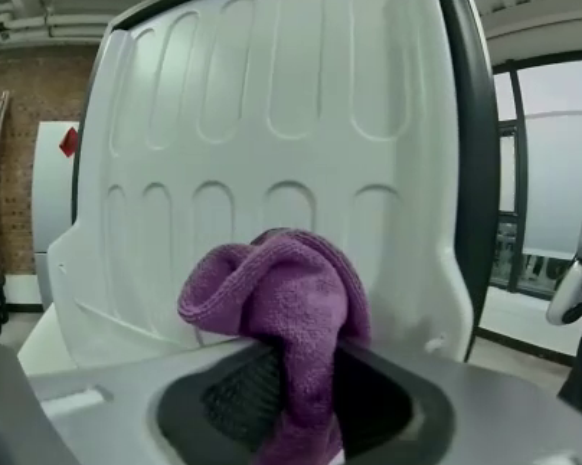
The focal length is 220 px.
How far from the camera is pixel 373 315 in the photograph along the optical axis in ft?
0.445

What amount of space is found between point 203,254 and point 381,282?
13.1 cm

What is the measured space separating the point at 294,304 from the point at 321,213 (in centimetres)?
6.9

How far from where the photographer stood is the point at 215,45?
147 millimetres

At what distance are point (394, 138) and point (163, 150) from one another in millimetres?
180

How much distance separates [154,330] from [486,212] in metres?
0.287

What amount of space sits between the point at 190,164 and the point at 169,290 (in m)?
0.108

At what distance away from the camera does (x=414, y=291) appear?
0.400 feet

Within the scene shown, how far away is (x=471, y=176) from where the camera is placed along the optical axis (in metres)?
0.104

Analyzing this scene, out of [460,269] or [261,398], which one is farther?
[460,269]

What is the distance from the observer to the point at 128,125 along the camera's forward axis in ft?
0.571

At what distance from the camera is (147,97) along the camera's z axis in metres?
0.167

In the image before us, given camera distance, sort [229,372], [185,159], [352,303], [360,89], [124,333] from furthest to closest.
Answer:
[124,333]
[185,159]
[360,89]
[352,303]
[229,372]

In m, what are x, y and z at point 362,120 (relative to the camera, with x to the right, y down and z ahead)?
(0.046, -0.073, 0.127)

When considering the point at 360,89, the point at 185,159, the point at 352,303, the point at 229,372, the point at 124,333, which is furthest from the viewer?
the point at 124,333

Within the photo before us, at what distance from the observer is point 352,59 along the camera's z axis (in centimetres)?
12.4

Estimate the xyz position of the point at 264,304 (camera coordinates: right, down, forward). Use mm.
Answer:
(-12, 31, 91)

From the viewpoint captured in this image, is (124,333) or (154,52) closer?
(154,52)

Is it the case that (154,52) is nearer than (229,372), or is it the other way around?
(229,372)

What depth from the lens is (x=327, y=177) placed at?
136mm

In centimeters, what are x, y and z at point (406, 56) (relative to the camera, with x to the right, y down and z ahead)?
(7.9, -12.3, 11.3)

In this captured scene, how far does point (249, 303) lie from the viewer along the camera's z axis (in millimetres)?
96

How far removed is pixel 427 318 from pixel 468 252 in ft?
0.160
